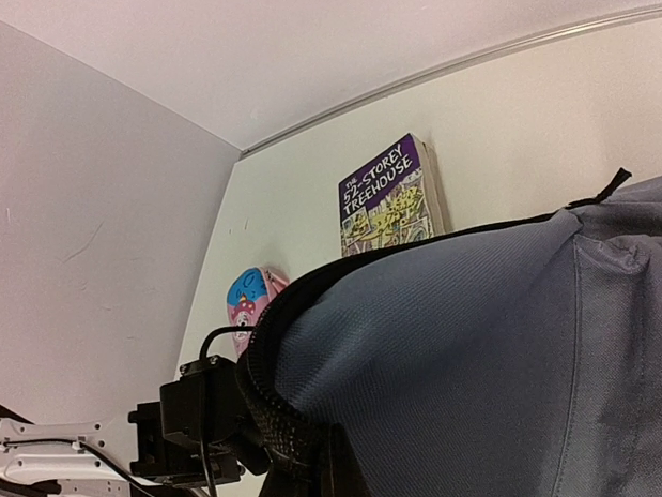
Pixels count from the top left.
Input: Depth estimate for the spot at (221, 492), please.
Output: 49.6 cm.
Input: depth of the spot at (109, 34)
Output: 54.6 cm.
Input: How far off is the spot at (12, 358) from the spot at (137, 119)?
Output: 58.3 cm.
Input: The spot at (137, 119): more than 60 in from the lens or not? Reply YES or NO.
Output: NO.
